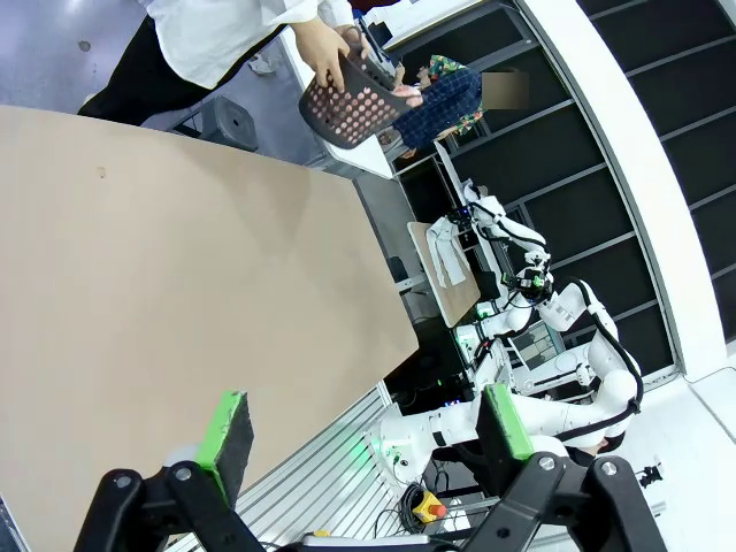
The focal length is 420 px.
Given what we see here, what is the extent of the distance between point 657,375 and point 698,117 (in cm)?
285.9

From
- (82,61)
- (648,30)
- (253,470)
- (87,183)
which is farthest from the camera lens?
(648,30)

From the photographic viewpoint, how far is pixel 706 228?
3314 millimetres

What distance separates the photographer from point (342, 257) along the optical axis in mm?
1074

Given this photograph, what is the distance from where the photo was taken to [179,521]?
9.2 cm

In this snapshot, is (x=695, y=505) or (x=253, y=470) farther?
(x=695, y=505)

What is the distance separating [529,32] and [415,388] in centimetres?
401.9

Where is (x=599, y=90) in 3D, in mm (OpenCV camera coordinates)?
(2467, -2035, 3610)

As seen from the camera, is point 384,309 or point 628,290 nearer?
point 384,309

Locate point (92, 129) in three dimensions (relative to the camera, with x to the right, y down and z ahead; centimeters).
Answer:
(-40.6, -22.7, 49.5)

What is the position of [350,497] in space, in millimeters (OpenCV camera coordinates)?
(-41, 530, 935)

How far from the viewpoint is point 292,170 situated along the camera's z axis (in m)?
1.006

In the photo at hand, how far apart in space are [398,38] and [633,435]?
4720 mm

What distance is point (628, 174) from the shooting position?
11.915 ft

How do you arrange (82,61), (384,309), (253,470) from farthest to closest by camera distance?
(82,61), (384,309), (253,470)

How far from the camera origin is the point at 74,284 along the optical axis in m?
0.413

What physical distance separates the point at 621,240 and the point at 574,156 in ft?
3.418

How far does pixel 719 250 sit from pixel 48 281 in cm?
502.9

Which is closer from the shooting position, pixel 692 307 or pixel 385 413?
pixel 385 413

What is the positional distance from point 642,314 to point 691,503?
2.526 metres

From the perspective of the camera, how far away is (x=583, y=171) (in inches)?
156.32

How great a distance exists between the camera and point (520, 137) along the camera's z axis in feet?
13.907

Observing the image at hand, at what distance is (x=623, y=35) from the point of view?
10.974 feet
